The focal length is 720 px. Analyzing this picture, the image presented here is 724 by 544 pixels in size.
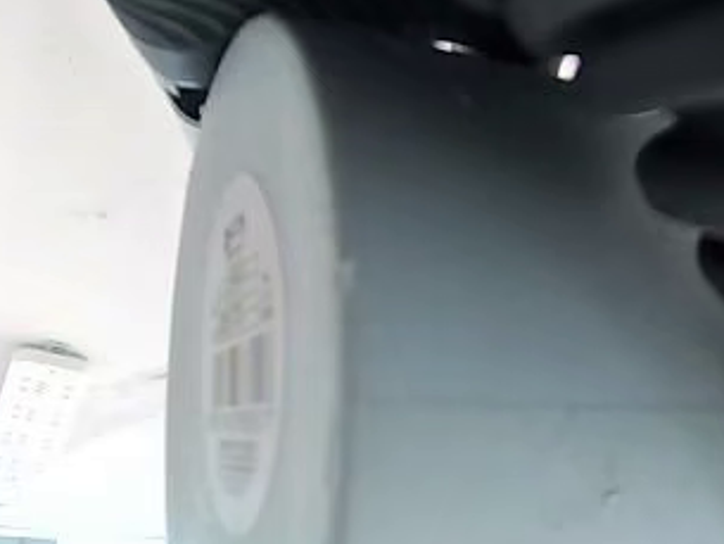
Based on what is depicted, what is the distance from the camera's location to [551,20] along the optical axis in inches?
2.63

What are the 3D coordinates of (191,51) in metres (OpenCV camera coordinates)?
(-0.021, -0.029, 0.102)

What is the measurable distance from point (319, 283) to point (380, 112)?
1.9cm

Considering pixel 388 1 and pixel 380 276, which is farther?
pixel 388 1

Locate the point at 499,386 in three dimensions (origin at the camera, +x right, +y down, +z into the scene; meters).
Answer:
(0.013, 0.010, 0.065)

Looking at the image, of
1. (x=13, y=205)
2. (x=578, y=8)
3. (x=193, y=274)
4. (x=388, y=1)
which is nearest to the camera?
(x=578, y=8)

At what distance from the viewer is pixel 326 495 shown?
0.06 metres

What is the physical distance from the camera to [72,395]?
2.382ft

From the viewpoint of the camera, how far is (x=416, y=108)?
0.08 metres

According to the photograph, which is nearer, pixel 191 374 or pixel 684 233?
pixel 684 233

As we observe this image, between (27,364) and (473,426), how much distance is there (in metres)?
0.69

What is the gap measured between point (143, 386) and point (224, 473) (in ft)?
2.22

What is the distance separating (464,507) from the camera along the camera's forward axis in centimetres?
6.2

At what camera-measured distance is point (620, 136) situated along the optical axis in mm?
78

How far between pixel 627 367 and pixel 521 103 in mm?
31

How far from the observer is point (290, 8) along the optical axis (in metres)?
0.09

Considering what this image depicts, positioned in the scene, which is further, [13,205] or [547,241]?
[13,205]

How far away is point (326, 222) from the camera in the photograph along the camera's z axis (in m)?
0.07

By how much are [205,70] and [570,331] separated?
2.53 inches

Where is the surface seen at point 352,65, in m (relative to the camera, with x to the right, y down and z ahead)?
(-0.001, -0.021, 0.077)

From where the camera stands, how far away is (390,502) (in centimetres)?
6.1

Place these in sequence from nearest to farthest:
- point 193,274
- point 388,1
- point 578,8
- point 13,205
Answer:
point 578,8 < point 388,1 < point 193,274 < point 13,205

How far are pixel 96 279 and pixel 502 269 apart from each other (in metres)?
0.61
